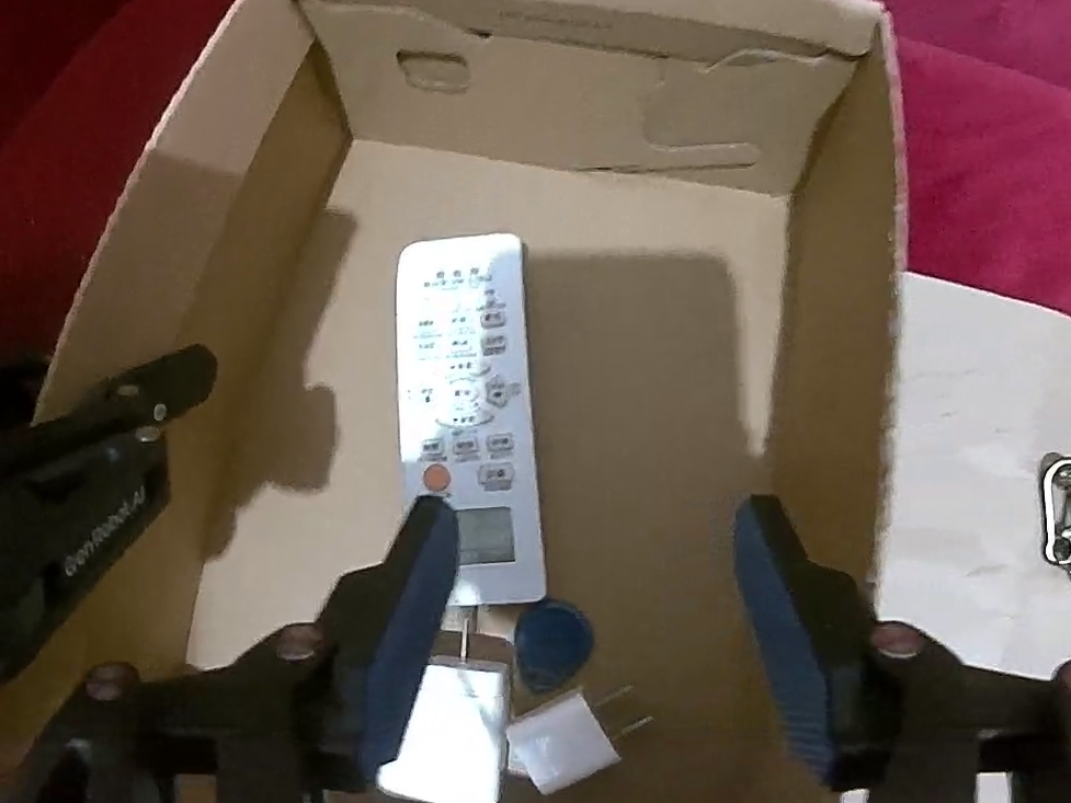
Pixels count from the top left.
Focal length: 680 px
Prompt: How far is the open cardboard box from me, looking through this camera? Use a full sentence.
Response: The open cardboard box has a depth from the camera of 0.196 metres.

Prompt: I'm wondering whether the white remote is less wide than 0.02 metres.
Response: No

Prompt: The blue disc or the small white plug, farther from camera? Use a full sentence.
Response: As for the blue disc and the small white plug, the farther away is the blue disc.

